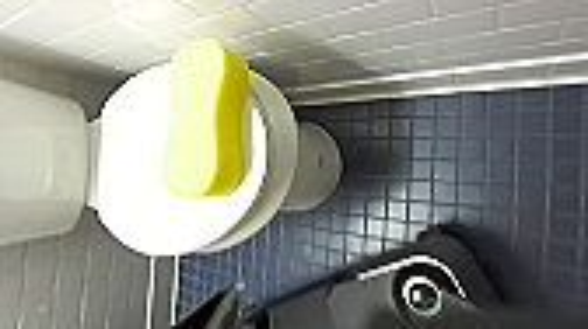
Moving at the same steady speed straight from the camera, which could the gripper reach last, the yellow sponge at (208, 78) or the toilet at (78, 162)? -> the toilet
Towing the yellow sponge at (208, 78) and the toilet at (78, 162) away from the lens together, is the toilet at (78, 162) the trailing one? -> no
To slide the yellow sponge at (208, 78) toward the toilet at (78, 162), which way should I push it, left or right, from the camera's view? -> left
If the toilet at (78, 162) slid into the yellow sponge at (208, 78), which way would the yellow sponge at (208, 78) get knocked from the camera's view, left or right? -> right
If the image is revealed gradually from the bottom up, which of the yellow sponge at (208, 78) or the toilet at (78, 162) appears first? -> the toilet
